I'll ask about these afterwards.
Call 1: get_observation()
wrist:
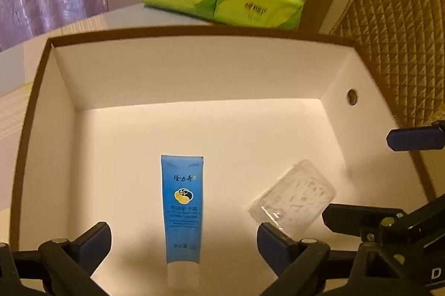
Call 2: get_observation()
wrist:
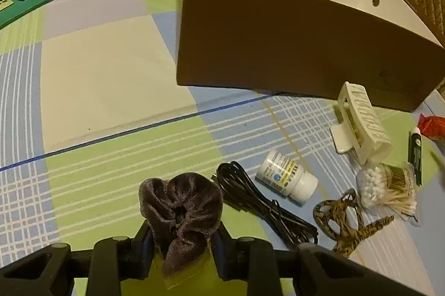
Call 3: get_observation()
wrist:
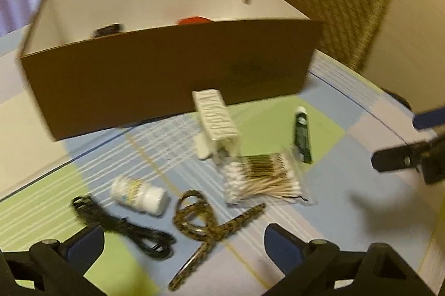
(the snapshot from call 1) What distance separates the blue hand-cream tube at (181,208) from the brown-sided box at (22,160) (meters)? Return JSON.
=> {"answer_m": 0.150}
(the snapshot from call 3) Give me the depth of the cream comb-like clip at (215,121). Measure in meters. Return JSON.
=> {"answer_m": 0.263}
